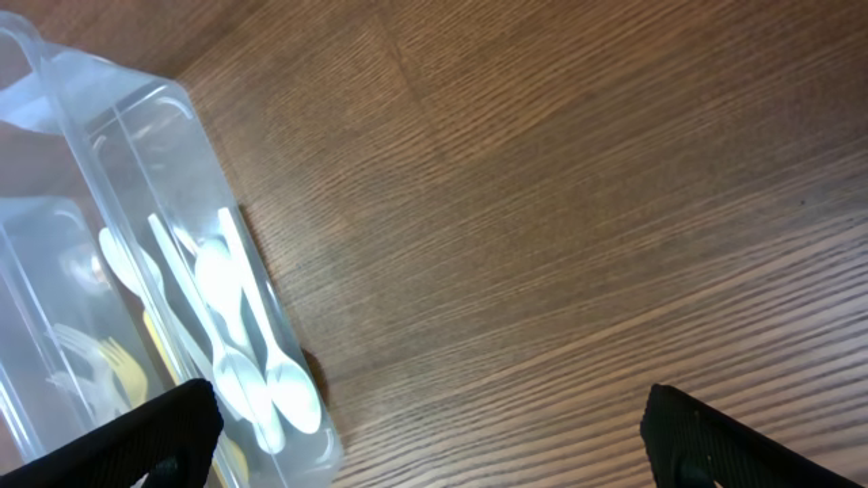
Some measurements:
Ignoring left-right and up-down, how far ahead of the fingers along the gripper's axis is the white plastic utensil at pixel [293, 395]?
0.163 meters.
Lateral offset, tool tip to the white plastic utensil at pixel [293, 395]?
Left by 0.097 meters.
